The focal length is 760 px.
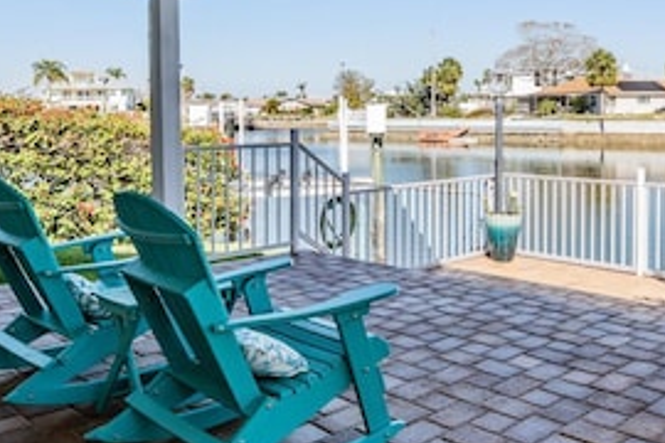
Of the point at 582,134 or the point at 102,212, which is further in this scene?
the point at 582,134

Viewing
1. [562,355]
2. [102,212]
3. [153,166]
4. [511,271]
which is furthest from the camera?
[102,212]

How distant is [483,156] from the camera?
20.4 m

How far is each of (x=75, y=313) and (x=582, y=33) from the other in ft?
157

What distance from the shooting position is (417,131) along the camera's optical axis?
26026 millimetres

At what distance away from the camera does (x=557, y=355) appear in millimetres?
3818

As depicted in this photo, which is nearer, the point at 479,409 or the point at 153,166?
the point at 479,409

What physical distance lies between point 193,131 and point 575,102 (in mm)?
35439

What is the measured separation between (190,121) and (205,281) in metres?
11.3

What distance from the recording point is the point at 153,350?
4.28 metres

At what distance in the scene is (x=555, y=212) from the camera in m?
6.63

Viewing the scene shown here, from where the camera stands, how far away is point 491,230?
6.58 meters

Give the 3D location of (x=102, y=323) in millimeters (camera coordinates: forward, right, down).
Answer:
(3630, -959, 429)

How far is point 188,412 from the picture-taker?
3.18 m

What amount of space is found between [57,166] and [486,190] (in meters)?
5.81

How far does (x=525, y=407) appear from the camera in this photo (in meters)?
3.17

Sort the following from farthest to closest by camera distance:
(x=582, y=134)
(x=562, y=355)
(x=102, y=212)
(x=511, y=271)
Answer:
(x=582, y=134)
(x=102, y=212)
(x=511, y=271)
(x=562, y=355)

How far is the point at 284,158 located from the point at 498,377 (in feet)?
12.8

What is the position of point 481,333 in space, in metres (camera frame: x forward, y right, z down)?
(4.28, 0.86, 0.63)

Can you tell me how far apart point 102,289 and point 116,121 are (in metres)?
7.33

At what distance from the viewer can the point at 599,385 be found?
3.35 meters

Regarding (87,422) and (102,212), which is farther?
(102,212)

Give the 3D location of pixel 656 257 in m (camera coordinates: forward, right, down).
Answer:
(5.70, 2.58, 0.30)
